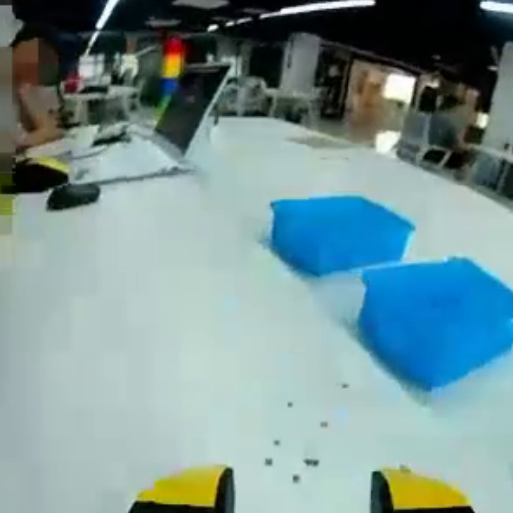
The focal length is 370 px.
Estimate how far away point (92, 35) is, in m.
3.664
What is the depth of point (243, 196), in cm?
65.3
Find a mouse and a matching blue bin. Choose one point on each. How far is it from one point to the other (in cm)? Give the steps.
Mouse: pixel (68, 196), depth ≈ 53.0 cm
Matching blue bin: pixel (364, 240), depth ≈ 45.3 cm
Gap across the image ≈ 49.4 cm
Depth gap = 53.0 - 45.3 = 7.7 cm
Total distance = sqrt(gap across the image^2 + depth gap^2) = sqrt(49.4^2 + 7.7^2) = 50.0 cm
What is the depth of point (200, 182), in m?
0.703
